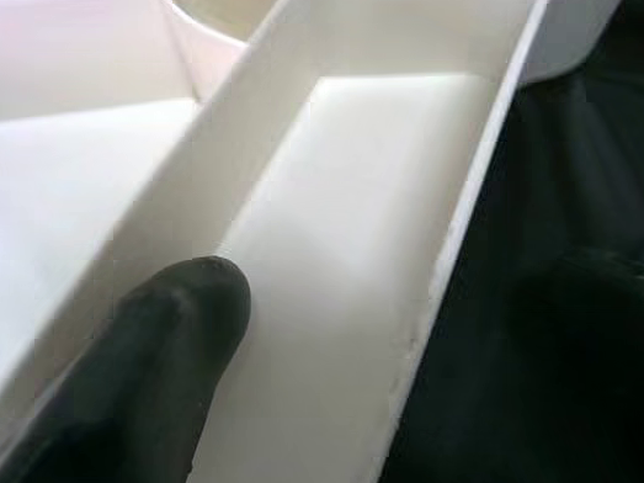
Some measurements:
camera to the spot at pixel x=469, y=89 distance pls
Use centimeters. 14.0 cm from the camera.
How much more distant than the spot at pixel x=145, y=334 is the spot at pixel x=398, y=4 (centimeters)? Something like 7.0 cm.
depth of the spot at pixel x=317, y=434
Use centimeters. It's about 8.9 cm away.
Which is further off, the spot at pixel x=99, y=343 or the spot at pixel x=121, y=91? I think the spot at pixel x=121, y=91.
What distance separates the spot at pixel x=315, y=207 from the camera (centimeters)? 12.8 cm from the camera.
